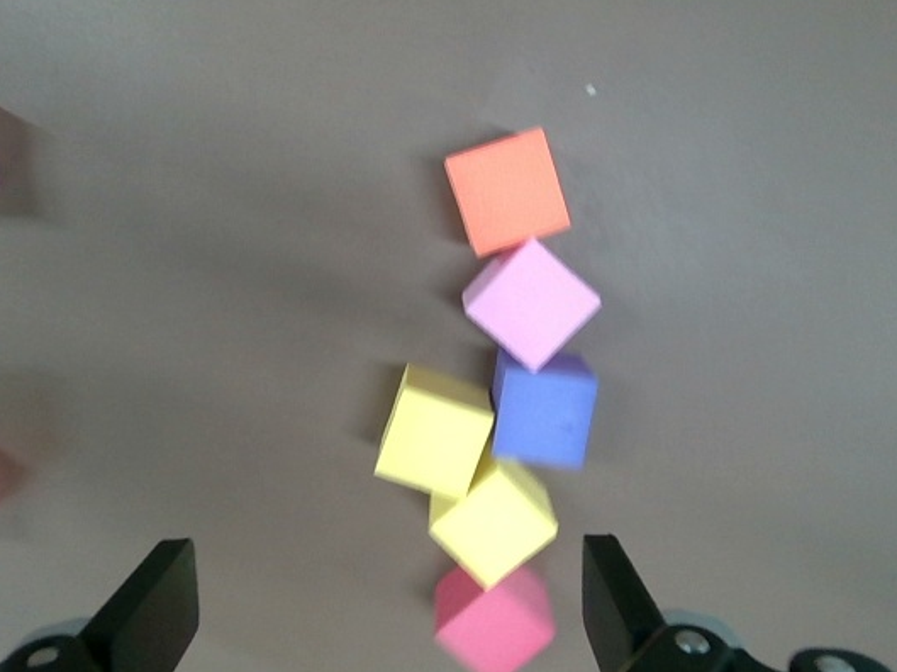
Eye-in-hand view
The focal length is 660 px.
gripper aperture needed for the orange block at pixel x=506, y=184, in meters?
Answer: About 0.059 meters.
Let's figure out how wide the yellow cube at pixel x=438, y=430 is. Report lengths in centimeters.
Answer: About 6.3 centimeters.
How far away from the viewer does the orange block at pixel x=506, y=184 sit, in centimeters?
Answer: About 38.7 centimeters.
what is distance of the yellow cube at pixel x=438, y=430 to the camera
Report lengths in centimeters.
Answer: About 42.0 centimeters.
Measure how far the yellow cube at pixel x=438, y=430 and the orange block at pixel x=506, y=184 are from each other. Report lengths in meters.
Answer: About 0.159 meters.
